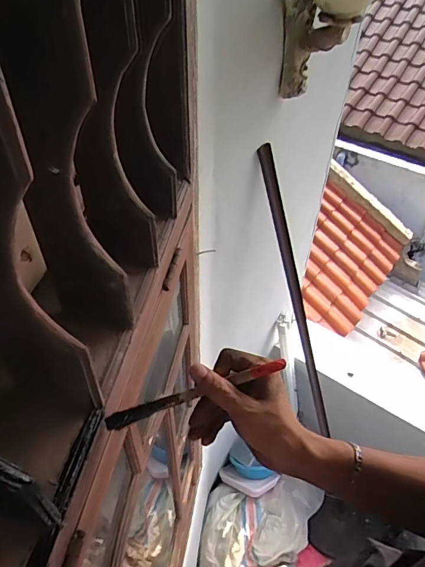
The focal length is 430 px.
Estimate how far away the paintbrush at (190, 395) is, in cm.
39.5
